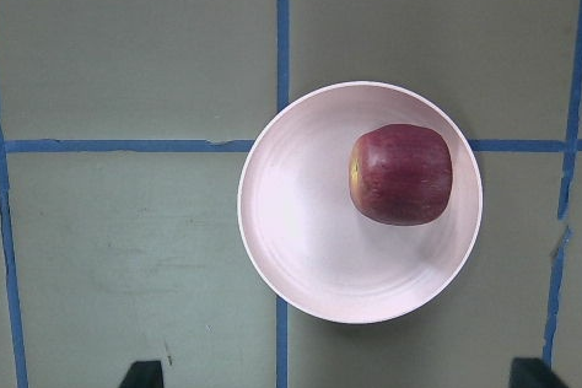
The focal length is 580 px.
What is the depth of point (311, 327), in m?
0.512
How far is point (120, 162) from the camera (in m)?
0.483
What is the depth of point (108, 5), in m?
0.457
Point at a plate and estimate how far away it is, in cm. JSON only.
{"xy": [341, 267], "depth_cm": 49.2}
